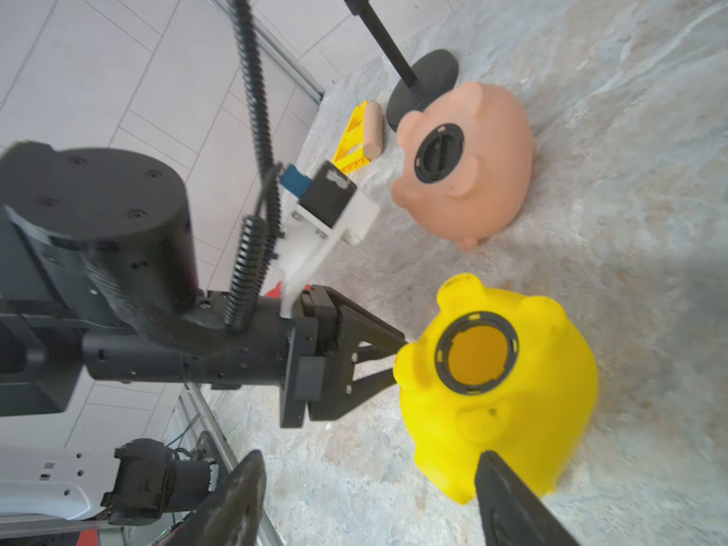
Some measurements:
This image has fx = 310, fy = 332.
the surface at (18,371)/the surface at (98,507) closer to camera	surface at (18,371)
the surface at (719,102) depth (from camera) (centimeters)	20.8
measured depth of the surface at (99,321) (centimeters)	15.5
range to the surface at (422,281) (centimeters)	33.1
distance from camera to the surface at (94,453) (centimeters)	36.5
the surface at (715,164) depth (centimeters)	19.7
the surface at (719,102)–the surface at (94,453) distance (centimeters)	66.3
